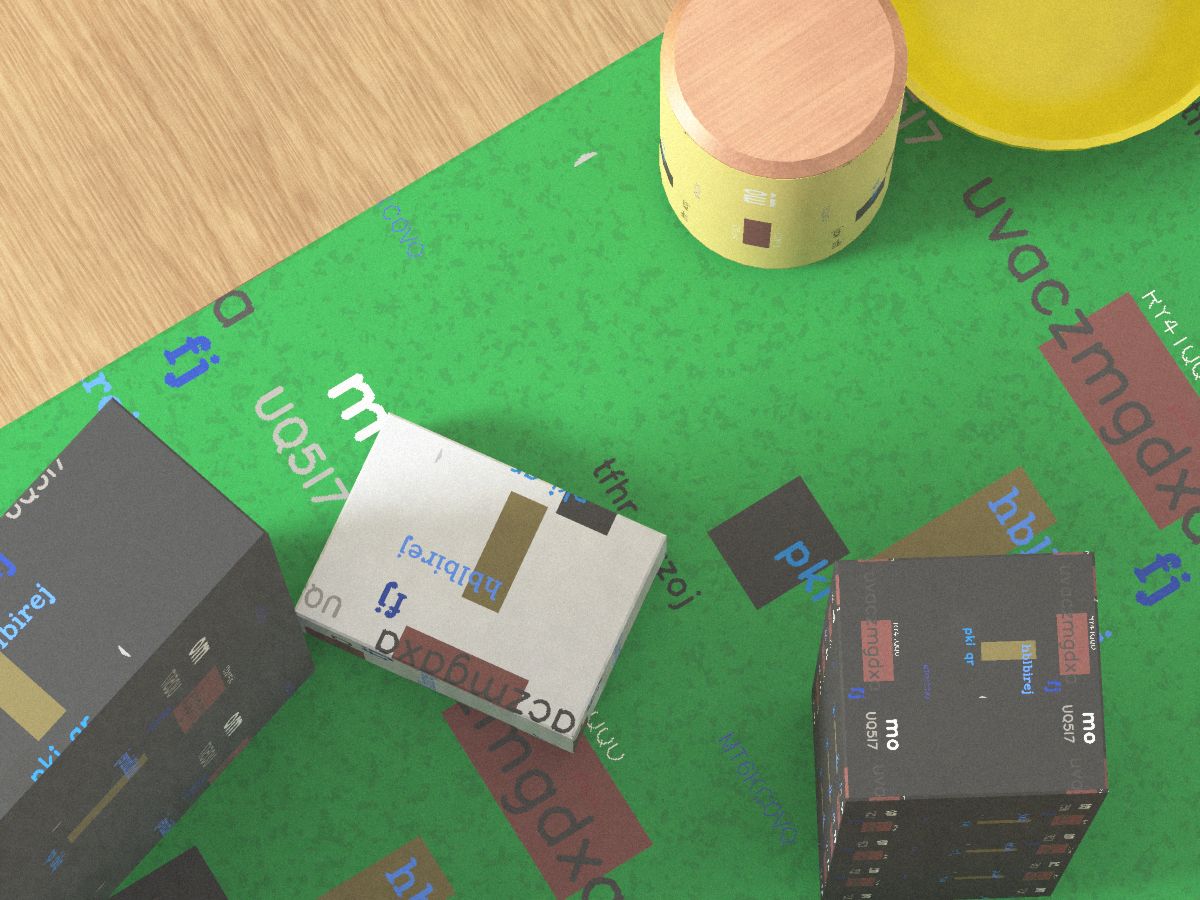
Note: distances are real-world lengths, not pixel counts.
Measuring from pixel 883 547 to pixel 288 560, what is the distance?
18.7 cm

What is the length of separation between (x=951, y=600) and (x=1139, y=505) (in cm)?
22.3

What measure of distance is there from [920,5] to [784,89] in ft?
0.41

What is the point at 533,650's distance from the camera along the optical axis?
1525mm

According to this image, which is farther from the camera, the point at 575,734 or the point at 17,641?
the point at 575,734

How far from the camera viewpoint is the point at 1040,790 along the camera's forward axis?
1.34 m

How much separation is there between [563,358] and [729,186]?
10.5 cm

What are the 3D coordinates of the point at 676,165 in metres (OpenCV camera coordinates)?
(0.024, -0.088, 1.528)

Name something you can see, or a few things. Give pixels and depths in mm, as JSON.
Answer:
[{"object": "box", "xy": [480, 582], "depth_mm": 1530}]

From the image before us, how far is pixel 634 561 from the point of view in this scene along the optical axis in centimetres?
153.1

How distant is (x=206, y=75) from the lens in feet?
7.78

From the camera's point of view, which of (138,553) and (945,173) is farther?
(945,173)

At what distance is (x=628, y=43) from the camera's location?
2373 mm

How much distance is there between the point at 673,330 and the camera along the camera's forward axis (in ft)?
5.17

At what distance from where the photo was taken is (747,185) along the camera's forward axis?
4.888 feet

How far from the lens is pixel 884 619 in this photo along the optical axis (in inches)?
53.20

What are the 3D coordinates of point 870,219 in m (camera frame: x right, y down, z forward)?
(0.086, -0.073, 1.574)
